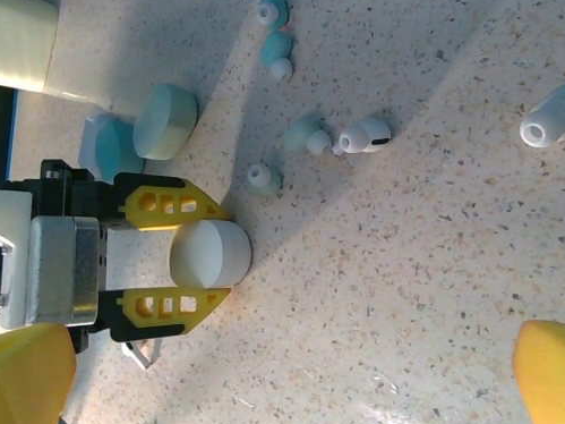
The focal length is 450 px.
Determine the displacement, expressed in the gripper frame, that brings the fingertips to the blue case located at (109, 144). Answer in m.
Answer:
Left by 0.146 metres; down by 0.061 metres; forward by 0.267 metres
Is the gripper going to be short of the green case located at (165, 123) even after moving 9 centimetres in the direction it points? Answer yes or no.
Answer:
Yes
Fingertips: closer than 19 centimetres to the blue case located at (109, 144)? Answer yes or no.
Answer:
No
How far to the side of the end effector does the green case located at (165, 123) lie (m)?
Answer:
Left by 0.083 metres
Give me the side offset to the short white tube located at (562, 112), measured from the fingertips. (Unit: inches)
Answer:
Right by 3.3 inches
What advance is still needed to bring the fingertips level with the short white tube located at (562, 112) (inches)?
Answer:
2.6 inches
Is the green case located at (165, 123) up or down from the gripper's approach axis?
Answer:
Down
